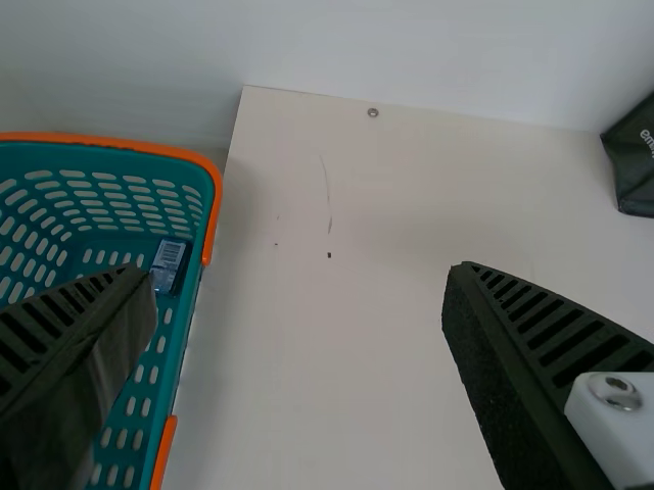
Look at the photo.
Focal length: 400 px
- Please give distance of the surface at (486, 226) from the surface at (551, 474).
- Best guess: 0.430 metres.
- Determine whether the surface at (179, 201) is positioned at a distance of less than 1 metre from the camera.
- yes
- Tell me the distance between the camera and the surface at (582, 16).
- That's 0.406 metres.
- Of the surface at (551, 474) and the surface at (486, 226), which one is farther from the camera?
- The surface at (486, 226), I'd say.
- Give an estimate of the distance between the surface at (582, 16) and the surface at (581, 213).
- My estimate is 0.218 metres.
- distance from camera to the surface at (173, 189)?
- 0.458 metres from the camera.
